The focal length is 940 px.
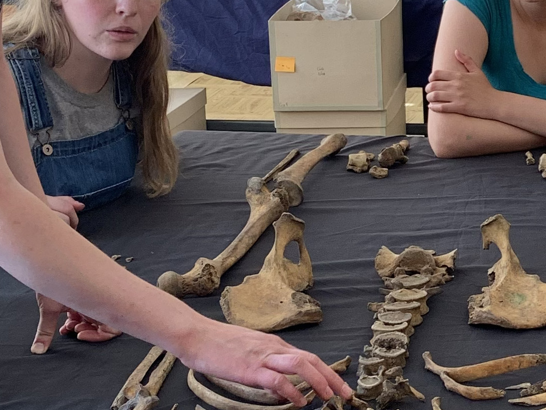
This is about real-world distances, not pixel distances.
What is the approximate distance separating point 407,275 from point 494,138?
2.75 ft

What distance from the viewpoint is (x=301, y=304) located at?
1672 mm

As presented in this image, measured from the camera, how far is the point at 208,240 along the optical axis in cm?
208

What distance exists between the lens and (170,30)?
301cm

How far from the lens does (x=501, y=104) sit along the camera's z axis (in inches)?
99.5

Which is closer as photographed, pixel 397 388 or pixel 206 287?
pixel 397 388

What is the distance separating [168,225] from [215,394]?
30.7 inches

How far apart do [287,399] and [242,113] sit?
16.6 ft

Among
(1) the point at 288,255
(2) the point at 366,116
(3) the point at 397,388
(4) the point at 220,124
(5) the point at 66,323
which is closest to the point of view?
(3) the point at 397,388

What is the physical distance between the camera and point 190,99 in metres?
3.76

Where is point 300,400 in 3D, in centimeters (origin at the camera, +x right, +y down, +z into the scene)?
(4, 28, 138)

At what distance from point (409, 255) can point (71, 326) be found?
64 cm

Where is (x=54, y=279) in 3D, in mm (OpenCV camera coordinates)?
(-290, 98, 1286)

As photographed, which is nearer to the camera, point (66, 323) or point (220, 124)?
point (66, 323)

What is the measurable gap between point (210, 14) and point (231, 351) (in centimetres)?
363

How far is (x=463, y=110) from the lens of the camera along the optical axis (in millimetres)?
2531

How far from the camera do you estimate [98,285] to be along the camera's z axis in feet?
4.25

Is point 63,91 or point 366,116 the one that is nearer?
point 63,91

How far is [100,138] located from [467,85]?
3.31ft

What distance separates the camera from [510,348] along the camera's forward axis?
1541mm

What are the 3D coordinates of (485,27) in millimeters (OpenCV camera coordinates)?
(633, -531, 2747)

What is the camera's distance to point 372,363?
1465 millimetres

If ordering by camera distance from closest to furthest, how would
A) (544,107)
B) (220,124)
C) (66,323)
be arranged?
1. (66,323)
2. (544,107)
3. (220,124)
